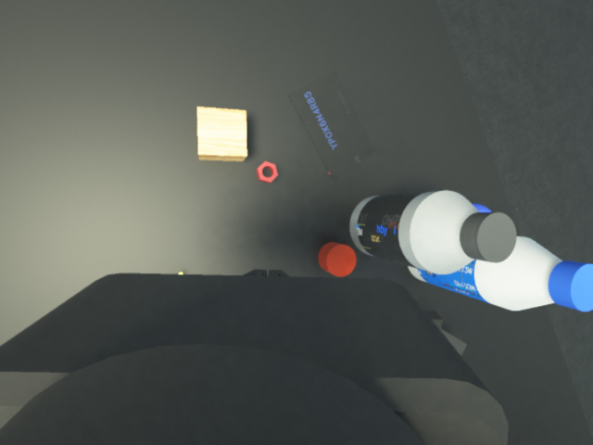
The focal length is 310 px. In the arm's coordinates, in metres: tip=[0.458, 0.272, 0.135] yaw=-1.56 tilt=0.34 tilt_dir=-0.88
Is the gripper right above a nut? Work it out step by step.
Nut: at (269, 166)
Going straight down, the gripper lands at: (239, 245)
Offset right in the image ≈ 0.023 m
Offset up in the image ≈ 0.070 m
Image right, in the arm's axes = (cos(yaw), sin(yaw)) = (cos(-1.56), sin(-1.56)) = (0.011, -1.000)
Image up, in the arm's axes = (-sin(yaw), cos(yaw)) = (1.000, 0.011)
Move = offset right × image right + offset up × image up = 0.023 × (0.011, -1.000) + 0.070 × (1.000, 0.011) = (0.070, -0.022) m
Goal = tip + move = (0.458, 0.272) + (0.070, -0.022) = (0.528, 0.250) m
Distance to move = √(0.070² + (-0.022)²) = 0.073 m
Lined up (within 0.02 m)? 0.073 ≥ 0.02, so no
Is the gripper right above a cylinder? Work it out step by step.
Cylinder: at (337, 259)
Going straight down, the gripper lands at: (239, 245)
Offset right in the image ≈ 0.085 m
Offset up in the image ≈ -0.010 m
Image right, in the arm's axes = (cos(yaw), sin(yaw)) = (cos(-1.56), sin(-1.56)) = (0.011, -1.000)
Image up, in the arm's axes = (-sin(yaw), cos(yaw)) = (1.000, 0.011)
Move = offset right × image right + offset up × image up = 0.085 × (0.011, -1.000) + (-0.010) × (1.000, 0.011) = (-0.009, -0.085) m
Goal = tip + move = (0.458, 0.272) + (-0.009, -0.085) = (0.449, 0.187) m
Distance to move = √((-0.009)² + (-0.085)²) = 0.085 m
Lined up (within 0.02 m)? 0.085 ≥ 0.02, so no
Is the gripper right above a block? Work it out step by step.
Block: at (221, 134)
Going straight down, the gripper lands at: (239, 245)
Offset right in the image ≈ -0.018 m
Offset up in the image ≈ 0.088 m
Image right, in the arm's axes = (cos(yaw), sin(yaw)) = (cos(-1.56), sin(-1.56)) = (0.011, -1.000)
Image up, in the arm's axes = (-sin(yaw), cos(yaw)) = (1.000, 0.011)
Move = offset right × image right + offset up × image up = -0.018 × (0.011, -1.000) + 0.088 × (1.000, 0.011) = (0.088, 0.019) m
Goal = tip + move = (0.458, 0.272) + (0.088, 0.019) = (0.546, 0.291) m
Distance to move = √(0.088² + 0.019²) = 0.090 m
Lined up (within 0.02 m)? 0.090 ≥ 0.02, so no
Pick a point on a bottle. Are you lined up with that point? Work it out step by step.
Bottle: at (431, 231)
Going straight down, the gripper lands at: (239, 245)
Offset right in the image ≈ 0.113 m
Offset up in the image ≈ 0.021 m
Image right, in the arm's axes = (cos(yaw), sin(yaw)) = (cos(-1.56), sin(-1.56)) = (0.011, -1.000)
Image up, in the arm's axes = (-sin(yaw), cos(yaw)) = (1.000, 0.011)
Move = offset right × image right + offset up × image up = 0.113 × (0.011, -1.000) + 0.021 × (1.000, 0.011) = (0.022, -0.113) m
Goal = tip + move = (0.458, 0.272) + (0.022, -0.113) = (0.480, 0.159) m
Distance to move = √(0.022² + (-0.113)²) = 0.115 m
Lined up (within 0.02 m)? 0.115 ≥ 0.02, so no
